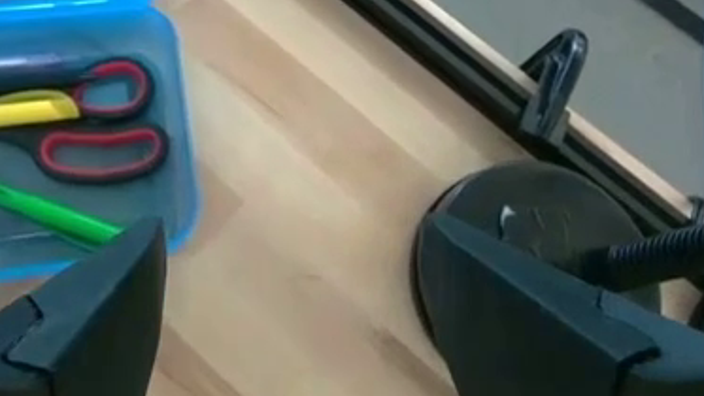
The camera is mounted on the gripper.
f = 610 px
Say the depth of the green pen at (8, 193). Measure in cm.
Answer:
Roughly 29.4 cm.
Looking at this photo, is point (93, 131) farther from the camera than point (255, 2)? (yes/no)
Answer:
No.
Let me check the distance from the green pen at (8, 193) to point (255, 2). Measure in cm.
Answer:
Roughly 18.5 cm.
